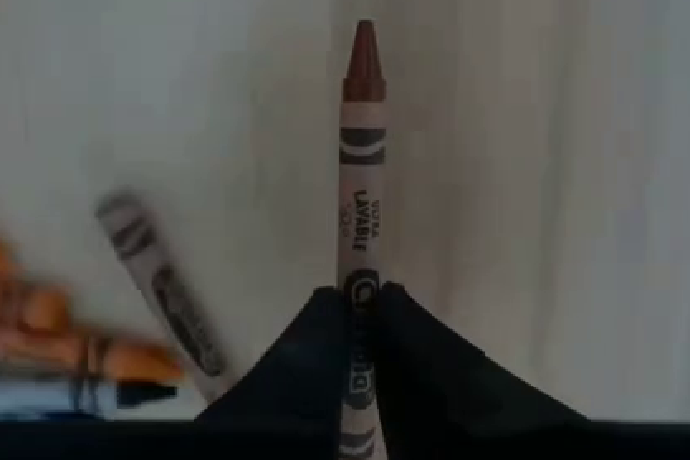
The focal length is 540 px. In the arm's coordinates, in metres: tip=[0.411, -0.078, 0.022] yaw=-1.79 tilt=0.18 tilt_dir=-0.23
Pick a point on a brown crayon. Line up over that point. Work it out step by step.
Brown crayon: pixel (359, 202)
Where the gripper would land: (348, 277)
Offset right in the image ≈ -0.001 m
Offset up in the image ≈ 0.023 m
Image right, in the arm's axes = (cos(yaw), sin(yaw)) = (cos(-1.79), sin(-1.79)) = (-0.217, -0.976)
Image up, in the arm's axes = (-sin(yaw), cos(yaw)) = (0.976, -0.217)
Move = offset right × image right + offset up × image up = -0.001 × (-0.217, -0.976) + 0.023 × (0.976, -0.217) = (0.023, -0.004) m
Target = tip + move = (0.411, -0.078) + (0.023, -0.004) = (0.434, -0.082) m
Distance to move = √(0.023² + (-0.004)²) = 0.023 m
Lined up already (within 0.02 m)? 0.023 ≥ 0.02, so no
